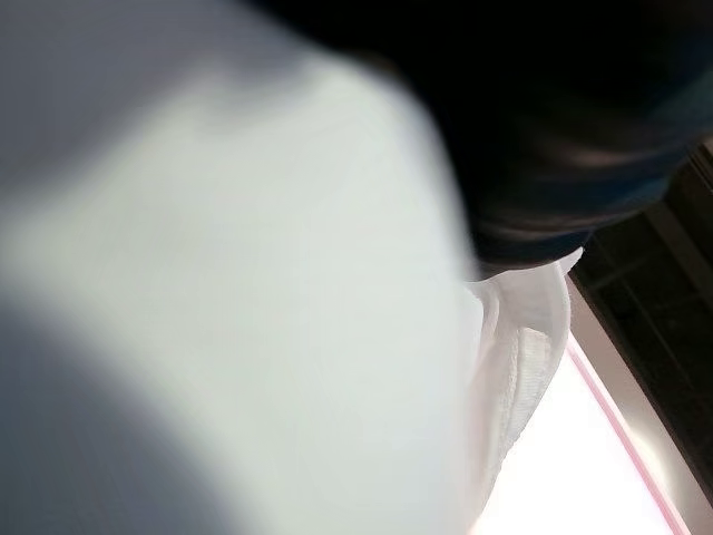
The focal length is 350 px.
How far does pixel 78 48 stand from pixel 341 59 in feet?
0.23

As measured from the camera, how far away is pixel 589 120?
49 mm

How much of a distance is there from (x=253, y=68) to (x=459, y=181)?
0.154 feet

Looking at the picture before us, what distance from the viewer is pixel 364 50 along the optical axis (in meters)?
0.06

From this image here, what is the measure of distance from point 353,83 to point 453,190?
0.03m

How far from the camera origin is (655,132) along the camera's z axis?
0.161 ft

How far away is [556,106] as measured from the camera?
0.05 m

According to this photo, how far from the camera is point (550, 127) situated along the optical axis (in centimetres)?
5.1

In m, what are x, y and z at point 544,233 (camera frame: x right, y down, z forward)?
(0.037, -0.012, 0.074)

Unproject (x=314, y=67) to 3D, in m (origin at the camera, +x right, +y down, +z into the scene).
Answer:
(-0.011, -0.044, 0.069)

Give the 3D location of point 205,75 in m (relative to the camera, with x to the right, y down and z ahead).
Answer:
(-0.041, -0.054, 0.086)

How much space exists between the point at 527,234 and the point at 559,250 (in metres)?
0.01

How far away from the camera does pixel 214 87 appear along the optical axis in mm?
67

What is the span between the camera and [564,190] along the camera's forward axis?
61mm

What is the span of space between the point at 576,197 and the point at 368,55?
0.04m

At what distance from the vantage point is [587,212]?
6.6 cm

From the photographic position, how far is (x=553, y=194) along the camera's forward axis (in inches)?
2.46
